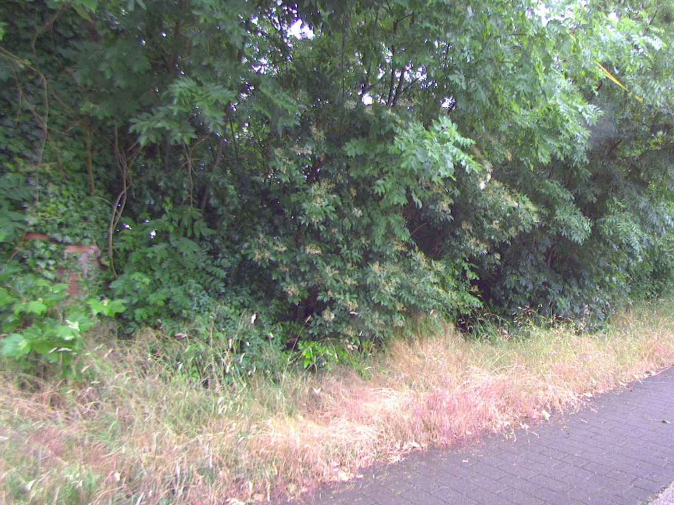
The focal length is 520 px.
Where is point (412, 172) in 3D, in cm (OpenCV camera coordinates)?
(58, -58, 388)

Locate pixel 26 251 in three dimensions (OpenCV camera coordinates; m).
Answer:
(-2.27, 0.00, 4.01)

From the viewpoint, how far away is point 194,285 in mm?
5021

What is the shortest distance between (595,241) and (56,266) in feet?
25.2

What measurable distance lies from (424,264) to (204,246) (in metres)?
2.34

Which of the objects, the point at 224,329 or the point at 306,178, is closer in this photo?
the point at 224,329

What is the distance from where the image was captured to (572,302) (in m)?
8.62

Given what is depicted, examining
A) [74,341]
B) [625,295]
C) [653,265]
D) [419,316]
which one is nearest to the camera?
[74,341]

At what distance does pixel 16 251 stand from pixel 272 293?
2116 millimetres

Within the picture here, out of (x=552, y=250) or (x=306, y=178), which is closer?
(x=306, y=178)

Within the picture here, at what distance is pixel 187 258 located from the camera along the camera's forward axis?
455 centimetres

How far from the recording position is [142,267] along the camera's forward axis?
14.6ft

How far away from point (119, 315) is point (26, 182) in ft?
3.87

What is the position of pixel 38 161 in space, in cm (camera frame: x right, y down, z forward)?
(-221, -65, 406)

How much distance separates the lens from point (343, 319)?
5.10m

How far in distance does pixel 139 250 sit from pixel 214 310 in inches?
29.8

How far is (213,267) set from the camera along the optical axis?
4.86 meters

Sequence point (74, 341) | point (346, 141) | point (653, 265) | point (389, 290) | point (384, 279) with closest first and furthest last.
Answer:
point (74, 341) < point (346, 141) < point (384, 279) < point (389, 290) < point (653, 265)

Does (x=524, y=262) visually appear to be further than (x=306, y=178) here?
Yes

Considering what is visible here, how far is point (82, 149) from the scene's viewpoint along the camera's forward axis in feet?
13.9

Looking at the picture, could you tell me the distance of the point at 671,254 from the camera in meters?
10.9

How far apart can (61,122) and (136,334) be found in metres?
1.68

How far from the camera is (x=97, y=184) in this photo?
14.3 feet
